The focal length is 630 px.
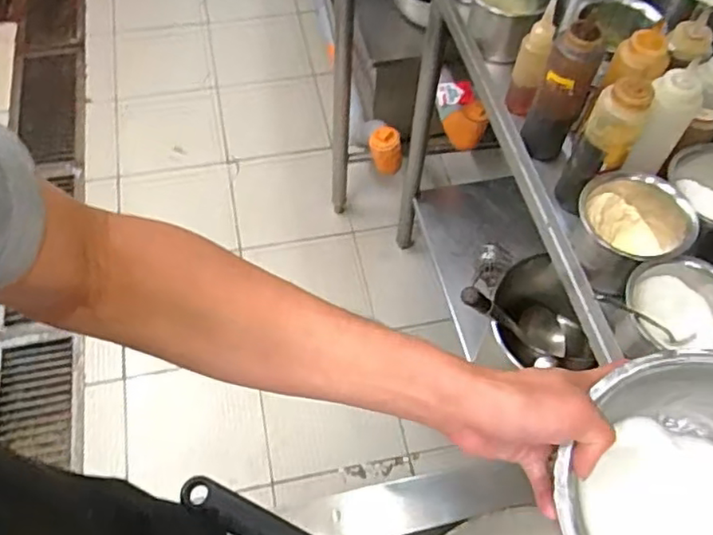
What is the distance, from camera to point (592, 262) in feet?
2.18

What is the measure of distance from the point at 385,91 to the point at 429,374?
1317 mm

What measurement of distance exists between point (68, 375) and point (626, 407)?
121.8 centimetres

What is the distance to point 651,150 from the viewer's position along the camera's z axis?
26.39 inches

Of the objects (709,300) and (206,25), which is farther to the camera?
(206,25)

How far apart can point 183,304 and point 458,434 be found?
18.1 cm

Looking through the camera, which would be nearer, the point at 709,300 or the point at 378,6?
the point at 709,300

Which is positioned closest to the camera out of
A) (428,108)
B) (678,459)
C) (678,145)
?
(678,459)

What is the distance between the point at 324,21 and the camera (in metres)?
1.86

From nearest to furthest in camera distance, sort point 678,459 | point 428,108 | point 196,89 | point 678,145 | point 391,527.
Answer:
point 678,459 → point 391,527 → point 678,145 → point 428,108 → point 196,89

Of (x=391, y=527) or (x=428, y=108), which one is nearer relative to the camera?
(x=391, y=527)

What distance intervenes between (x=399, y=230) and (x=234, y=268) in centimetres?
121.2

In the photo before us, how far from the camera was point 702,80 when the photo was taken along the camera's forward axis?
2.075 ft

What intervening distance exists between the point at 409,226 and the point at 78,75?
108.5 cm

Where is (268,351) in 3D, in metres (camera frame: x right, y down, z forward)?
(-0.050, 0.047, 0.352)

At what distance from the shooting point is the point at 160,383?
1.35 m

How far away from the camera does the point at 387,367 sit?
0.36 metres

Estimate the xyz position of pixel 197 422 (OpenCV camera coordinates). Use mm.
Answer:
(-343, 334, 1344)

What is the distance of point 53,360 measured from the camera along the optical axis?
1340 mm

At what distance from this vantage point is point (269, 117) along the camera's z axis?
1.72m

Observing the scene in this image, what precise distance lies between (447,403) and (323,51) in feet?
5.24

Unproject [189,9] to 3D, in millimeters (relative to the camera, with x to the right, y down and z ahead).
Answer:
(-516, -797, 1954)

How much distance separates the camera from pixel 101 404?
1.32 m
